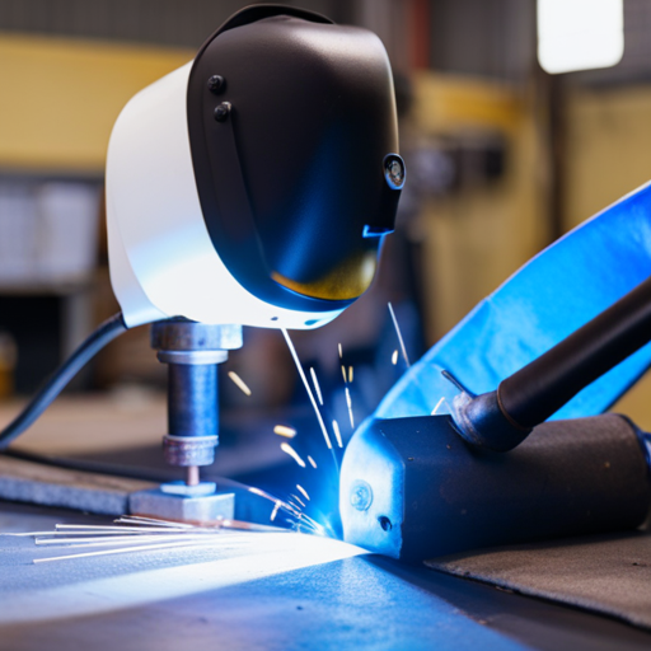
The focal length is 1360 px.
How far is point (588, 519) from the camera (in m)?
1.23
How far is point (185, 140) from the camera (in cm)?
116.3
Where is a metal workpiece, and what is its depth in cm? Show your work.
Pixel: (183, 505)
Edges: (129, 502), (234, 507)
Span in the image = √((234 - 129)² + (507 - 502)²) = 105 px
Physical span ≈ 10.1 cm
Distance = focal length × physical span / span in the image = 1360 × 10.1 / 105 = 130.8 cm
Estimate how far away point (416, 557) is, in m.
1.15
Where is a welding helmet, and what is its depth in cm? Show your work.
Pixel: (257, 176)
Edges: (137, 323), (359, 28)
Span in the image = √((359 - 137)² + (323 - 28)²) = 369 px
Physical span ≈ 31.1 cm
Distance = focal length × physical span / span in the image = 1360 × 31.1 / 369 = 114.6 cm
